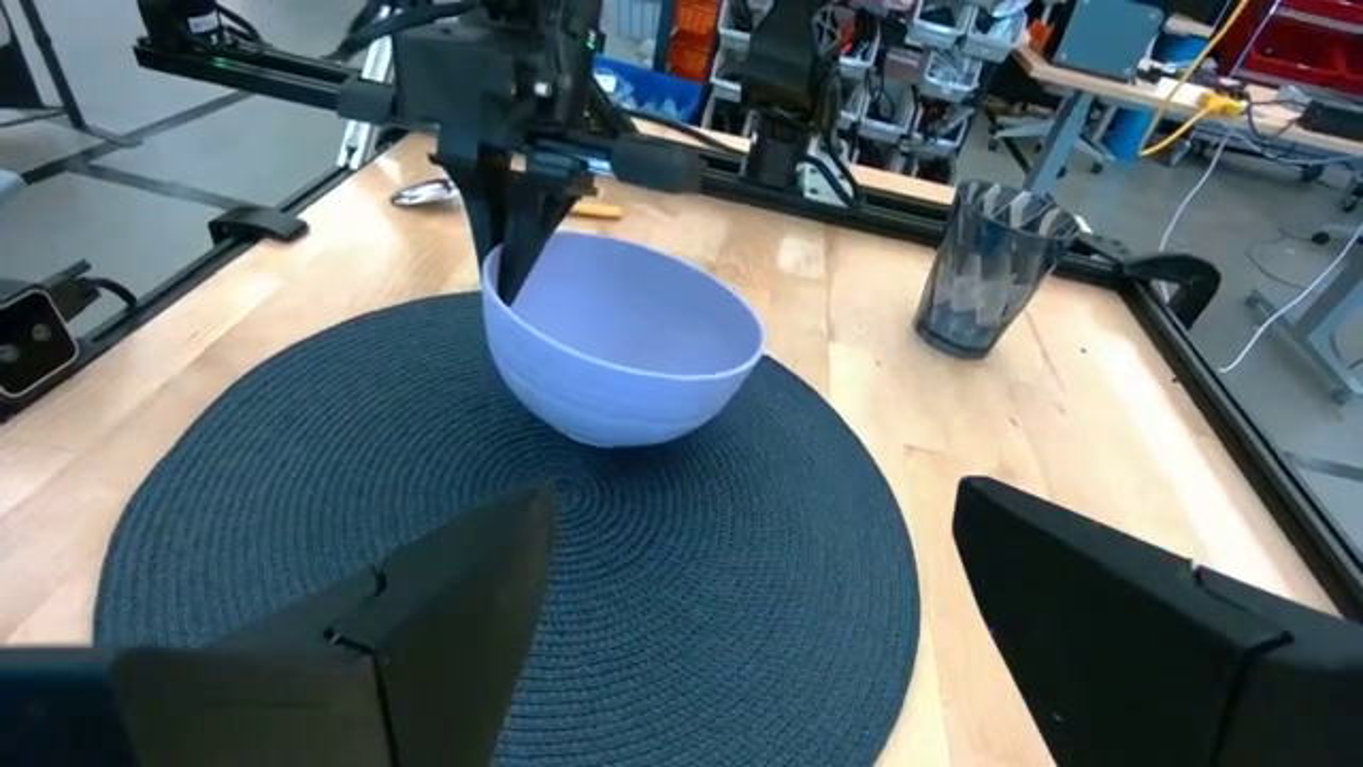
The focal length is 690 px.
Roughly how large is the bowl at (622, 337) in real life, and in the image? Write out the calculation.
Physical size ≈ 12.9 cm
Edges: (484, 308), (742, 381)
Size in the image = √((742 - 484)² + (381 - 308)²) = 268 px
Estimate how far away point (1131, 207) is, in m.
3.301
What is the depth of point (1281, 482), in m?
0.459
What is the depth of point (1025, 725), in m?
0.307
